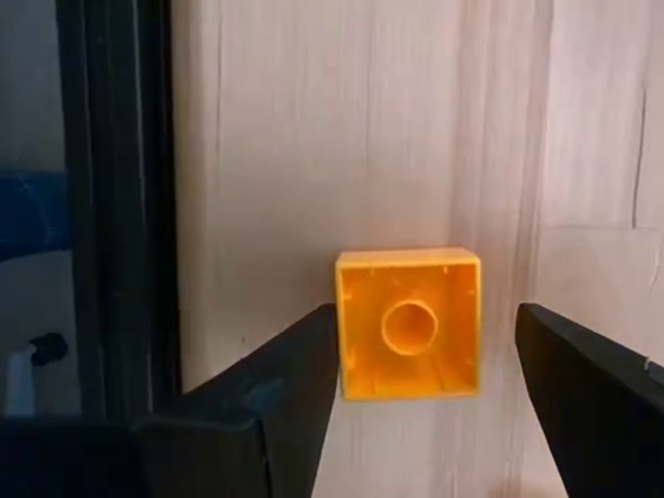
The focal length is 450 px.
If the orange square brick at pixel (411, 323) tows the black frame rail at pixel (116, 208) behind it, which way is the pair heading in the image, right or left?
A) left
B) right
B)
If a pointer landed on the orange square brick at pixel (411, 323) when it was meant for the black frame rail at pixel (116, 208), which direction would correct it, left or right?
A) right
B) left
B)
